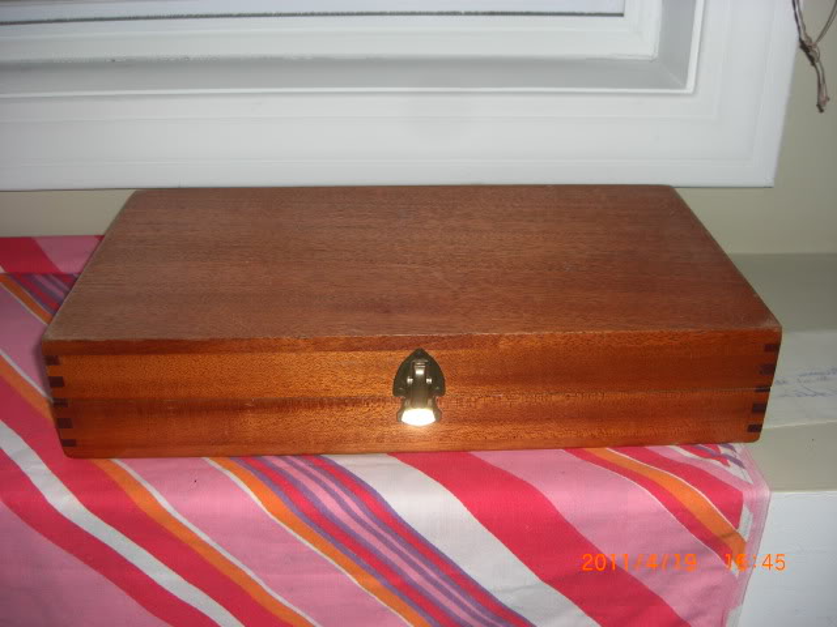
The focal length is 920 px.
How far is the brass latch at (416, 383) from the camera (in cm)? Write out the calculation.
Edge pixels: (419, 348), (419, 427)
Physical size ≈ 4.2 cm
Size in the image = 427 − 348 = 79 px
Distance = focal length × physical size ÷ size in the image = 920 × 4.2 ÷ 79 = 48.9 cm
